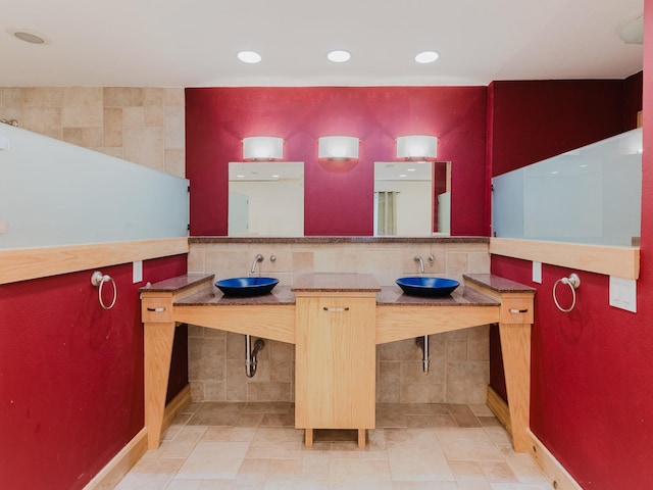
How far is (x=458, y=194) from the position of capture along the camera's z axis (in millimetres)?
2771

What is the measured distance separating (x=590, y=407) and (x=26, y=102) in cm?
381

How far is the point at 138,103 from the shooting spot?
2771 millimetres

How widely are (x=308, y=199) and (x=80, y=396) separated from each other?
1755 millimetres

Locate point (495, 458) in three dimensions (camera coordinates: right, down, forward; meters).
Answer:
(0.90, 1.14, 2.07)

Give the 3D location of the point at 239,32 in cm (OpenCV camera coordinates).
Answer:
(-46, -111, 204)

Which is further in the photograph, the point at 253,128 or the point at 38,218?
the point at 253,128

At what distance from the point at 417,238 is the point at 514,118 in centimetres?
104

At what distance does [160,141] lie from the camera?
279cm

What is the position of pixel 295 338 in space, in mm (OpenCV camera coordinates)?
(-167, 501, 2088)

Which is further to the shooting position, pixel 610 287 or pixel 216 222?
pixel 216 222

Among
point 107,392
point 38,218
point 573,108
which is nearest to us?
point 38,218

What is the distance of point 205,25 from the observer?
197 centimetres

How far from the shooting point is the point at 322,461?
203 centimetres

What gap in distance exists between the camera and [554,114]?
2.64 meters

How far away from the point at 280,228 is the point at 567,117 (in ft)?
6.90

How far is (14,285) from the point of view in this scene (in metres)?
1.29

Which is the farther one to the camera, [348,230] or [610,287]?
[348,230]

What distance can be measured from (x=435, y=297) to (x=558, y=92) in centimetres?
169

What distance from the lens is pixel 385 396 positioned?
2.73 m

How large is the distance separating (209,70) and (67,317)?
1.73 m

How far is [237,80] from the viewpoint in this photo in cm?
267

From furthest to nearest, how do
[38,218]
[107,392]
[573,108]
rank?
[573,108]
[107,392]
[38,218]
